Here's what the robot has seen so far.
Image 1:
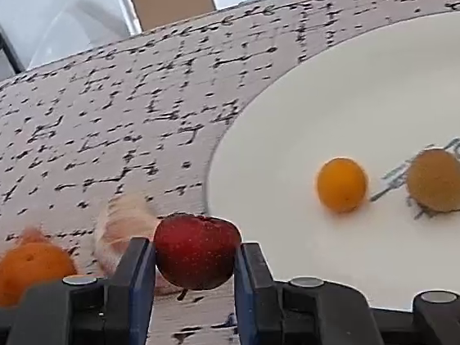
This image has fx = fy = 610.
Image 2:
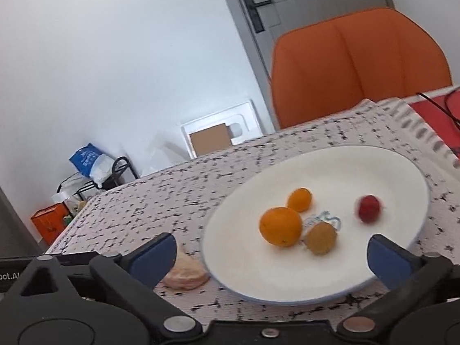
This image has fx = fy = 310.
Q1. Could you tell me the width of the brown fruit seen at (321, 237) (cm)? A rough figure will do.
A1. I'd put it at 3 centimetres.

